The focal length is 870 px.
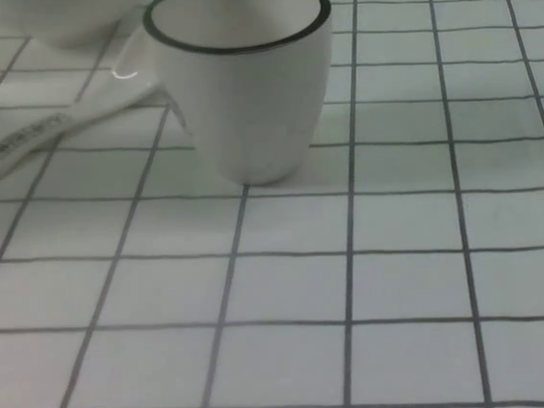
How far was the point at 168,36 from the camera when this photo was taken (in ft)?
1.235

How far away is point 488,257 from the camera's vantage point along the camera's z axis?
1.142ft

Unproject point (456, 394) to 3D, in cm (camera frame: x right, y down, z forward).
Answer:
(6.3, 6.5, 29.4)

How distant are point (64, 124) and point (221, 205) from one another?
0.102m

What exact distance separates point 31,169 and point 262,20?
12.9cm

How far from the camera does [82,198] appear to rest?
40.7cm

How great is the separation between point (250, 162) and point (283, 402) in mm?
124

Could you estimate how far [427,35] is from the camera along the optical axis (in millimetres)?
507

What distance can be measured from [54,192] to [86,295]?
0.074 metres

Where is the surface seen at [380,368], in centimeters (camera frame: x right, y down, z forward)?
(3.8, 5.8, 30.8)

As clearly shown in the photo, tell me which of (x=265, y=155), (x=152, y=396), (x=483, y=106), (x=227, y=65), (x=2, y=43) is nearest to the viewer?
(x=152, y=396)

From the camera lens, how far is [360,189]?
1.290 feet

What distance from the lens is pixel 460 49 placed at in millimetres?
491

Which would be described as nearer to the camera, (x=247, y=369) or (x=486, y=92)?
(x=247, y=369)

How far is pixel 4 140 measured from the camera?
0.435 metres

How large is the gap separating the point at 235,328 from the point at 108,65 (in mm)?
226

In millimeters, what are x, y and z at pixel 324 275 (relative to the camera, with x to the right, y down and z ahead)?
(21, 29, 350)

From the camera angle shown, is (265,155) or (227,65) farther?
(265,155)

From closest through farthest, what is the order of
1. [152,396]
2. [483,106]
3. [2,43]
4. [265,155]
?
[152,396] → [265,155] → [483,106] → [2,43]

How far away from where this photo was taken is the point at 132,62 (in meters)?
0.490

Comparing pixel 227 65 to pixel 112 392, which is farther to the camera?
pixel 227 65

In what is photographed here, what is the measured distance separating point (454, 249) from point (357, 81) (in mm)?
148

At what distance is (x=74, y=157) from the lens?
0.434 meters
